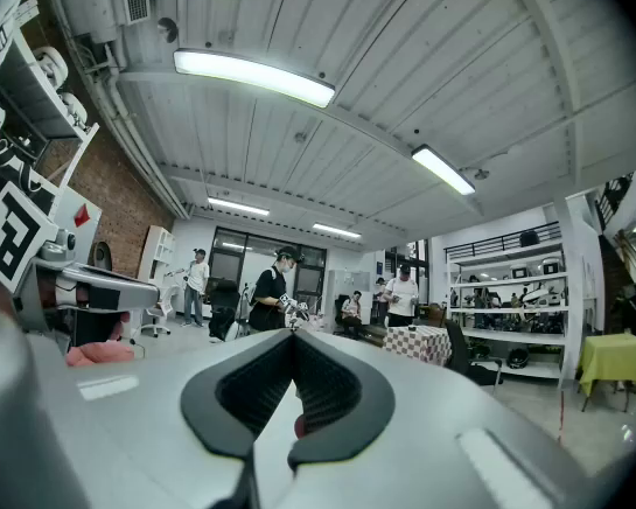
From the lens, pixel (x=144, y=274) is about two hundred forty-nine centimetres away.
Looking through the camera, pixel (x=354, y=308) is about four hundred fifty-four centimetres away.
The distance between the lens and pixel (x=441, y=216) is three hundred forty-nine centimetres.
The range from the camera to pixel (x=286, y=133) is one hundred eighty-two centimetres.
Weighing pixel (x=282, y=130) against pixel (x=357, y=221) for camera distance, the nearer is pixel (x=282, y=130).
A string stretched from pixel (x=357, y=221) to pixel (x=441, y=216) would measure one hundred eighty-nine centimetres.
Seen from the camera, pixel (x=362, y=274) lies at a depth of five hundred sixty-four centimetres.
